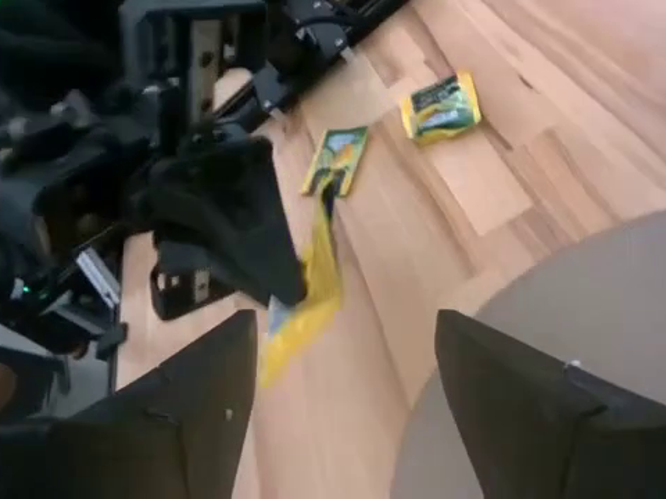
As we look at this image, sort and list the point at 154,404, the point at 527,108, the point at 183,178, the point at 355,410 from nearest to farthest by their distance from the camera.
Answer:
the point at 154,404 → the point at 183,178 → the point at 355,410 → the point at 527,108

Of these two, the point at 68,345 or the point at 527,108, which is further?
the point at 68,345

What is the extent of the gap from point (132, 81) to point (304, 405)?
0.265m

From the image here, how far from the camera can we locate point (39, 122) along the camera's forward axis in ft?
0.622

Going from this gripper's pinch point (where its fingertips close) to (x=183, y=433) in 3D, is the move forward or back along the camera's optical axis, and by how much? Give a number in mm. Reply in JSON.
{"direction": "back", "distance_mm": 52}

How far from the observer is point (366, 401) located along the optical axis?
322 mm

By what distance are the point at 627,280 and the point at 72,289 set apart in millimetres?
752

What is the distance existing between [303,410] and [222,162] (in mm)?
223

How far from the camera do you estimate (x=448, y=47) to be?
1.407 ft

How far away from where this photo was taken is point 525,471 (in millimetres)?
74

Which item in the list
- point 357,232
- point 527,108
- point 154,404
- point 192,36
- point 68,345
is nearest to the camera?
point 154,404

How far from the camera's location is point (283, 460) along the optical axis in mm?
340

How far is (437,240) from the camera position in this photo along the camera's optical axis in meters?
0.346

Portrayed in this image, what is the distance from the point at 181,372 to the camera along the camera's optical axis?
69mm

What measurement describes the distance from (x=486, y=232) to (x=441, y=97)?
14.3 centimetres

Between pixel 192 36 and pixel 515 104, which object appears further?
pixel 515 104

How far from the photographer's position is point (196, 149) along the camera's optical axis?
0.196m

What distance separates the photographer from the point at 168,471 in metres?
0.053

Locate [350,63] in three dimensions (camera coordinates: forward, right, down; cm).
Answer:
(51.1, 1.9, -21.1)

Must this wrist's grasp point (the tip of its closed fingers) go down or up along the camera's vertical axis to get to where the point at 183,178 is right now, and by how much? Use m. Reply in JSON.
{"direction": "up", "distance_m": 0.050}

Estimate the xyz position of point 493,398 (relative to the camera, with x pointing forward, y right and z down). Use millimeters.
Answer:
(82, 29, 27)

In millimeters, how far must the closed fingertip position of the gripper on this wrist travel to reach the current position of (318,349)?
264

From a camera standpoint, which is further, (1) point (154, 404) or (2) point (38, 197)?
(2) point (38, 197)

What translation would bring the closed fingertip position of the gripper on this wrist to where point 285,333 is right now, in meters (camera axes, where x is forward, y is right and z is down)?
(0.072, -0.024, 0.015)

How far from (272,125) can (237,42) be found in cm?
36.7

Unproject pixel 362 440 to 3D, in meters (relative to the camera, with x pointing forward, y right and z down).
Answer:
(0.311, 0.020, 0.132)

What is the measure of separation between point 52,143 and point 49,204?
0.092 feet
